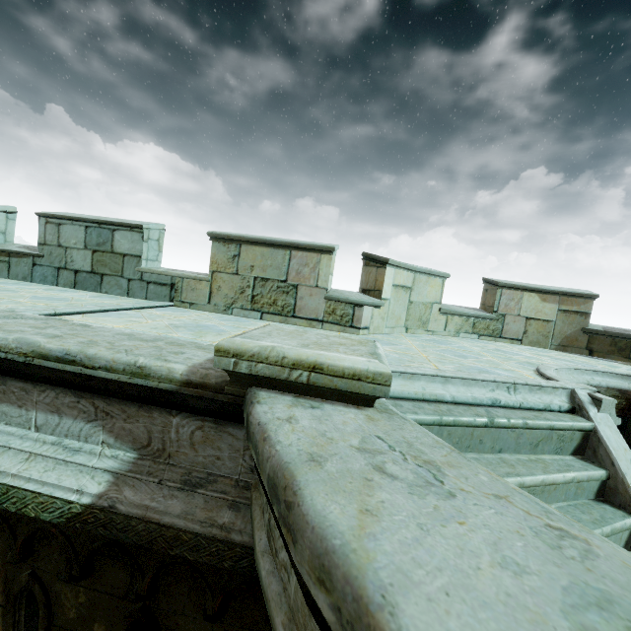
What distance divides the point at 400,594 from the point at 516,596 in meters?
0.27

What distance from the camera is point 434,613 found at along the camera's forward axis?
0.63m

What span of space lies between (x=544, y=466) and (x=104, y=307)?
527 cm

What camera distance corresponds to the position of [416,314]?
6871mm

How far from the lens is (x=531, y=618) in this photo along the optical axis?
0.65 m

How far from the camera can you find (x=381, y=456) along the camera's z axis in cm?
122

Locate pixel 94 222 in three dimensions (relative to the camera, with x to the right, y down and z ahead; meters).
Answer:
(-4.24, -1.79, 6.05)

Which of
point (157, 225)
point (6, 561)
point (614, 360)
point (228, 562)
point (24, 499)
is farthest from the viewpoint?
point (614, 360)

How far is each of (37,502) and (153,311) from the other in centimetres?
339

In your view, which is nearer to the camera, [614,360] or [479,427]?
[479,427]

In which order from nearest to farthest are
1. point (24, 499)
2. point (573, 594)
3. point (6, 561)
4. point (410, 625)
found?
1. point (410, 625)
2. point (573, 594)
3. point (24, 499)
4. point (6, 561)

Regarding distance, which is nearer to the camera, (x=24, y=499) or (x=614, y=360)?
(x=24, y=499)

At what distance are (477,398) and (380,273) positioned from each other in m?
3.45

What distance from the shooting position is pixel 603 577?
785 millimetres

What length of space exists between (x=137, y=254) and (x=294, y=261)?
3037 mm

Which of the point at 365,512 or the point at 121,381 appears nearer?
the point at 365,512

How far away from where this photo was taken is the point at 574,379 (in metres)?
4.79

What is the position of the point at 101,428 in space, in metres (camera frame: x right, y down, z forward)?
(-1.49, 0.78, 2.19)

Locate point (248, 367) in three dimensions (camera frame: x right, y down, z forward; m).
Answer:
(-0.37, 0.28, 1.73)

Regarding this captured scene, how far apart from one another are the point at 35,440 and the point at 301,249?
4.26m

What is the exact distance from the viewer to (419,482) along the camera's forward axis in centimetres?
108

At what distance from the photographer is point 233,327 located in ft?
14.8

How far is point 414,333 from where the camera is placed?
6.95 metres
